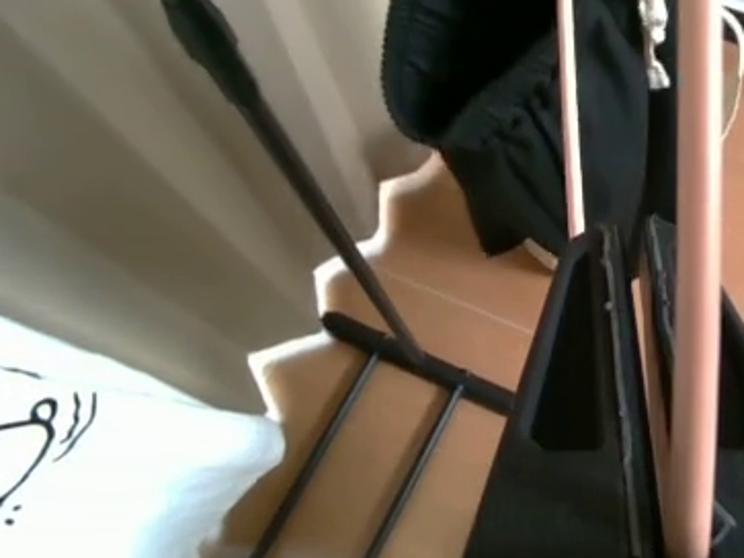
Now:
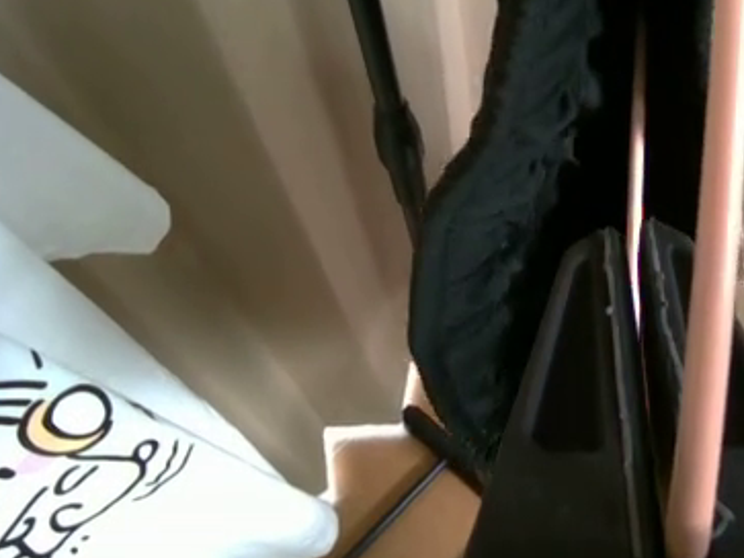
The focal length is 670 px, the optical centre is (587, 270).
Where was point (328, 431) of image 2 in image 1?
[253, 357]
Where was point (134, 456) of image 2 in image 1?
[33, 419]
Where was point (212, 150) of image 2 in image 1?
[0, 91]
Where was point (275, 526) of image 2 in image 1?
[218, 449]
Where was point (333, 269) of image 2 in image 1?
[193, 193]
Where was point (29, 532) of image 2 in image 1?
out of view
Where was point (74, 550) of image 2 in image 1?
[10, 522]
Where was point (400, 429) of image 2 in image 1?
[324, 336]
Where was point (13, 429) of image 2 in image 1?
out of view
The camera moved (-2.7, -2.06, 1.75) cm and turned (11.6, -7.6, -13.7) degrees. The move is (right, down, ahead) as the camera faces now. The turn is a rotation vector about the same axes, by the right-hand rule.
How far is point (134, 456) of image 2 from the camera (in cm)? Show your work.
Same point in image 1: (33, 419)
Lens distortion: too large to triangulate
Depth by eye ~ 46.1 cm
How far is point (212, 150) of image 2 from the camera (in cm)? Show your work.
Same point in image 1: (0, 91)
Lens distortion: too large to triangulate
Depth by eye ~ 62.4 cm
